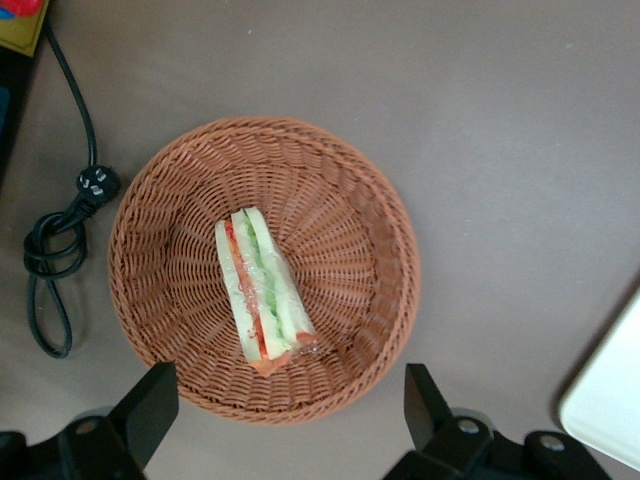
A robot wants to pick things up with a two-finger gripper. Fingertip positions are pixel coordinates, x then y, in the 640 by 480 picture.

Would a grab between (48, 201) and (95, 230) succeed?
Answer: Yes

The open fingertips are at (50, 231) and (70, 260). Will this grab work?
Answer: No

